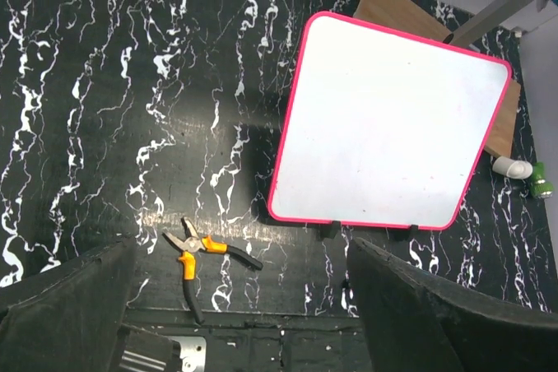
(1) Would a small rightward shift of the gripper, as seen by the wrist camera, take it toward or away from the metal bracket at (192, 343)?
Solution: away from
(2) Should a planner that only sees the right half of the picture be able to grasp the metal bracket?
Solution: no
